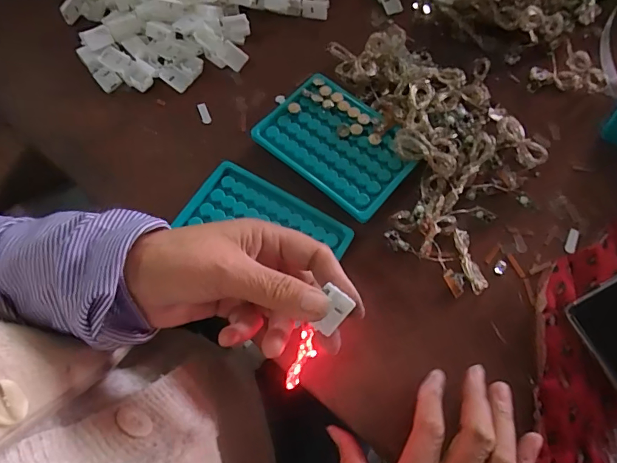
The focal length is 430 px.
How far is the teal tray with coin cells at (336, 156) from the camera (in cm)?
38.7
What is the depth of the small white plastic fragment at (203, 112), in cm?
41.0
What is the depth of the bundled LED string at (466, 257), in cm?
35.5
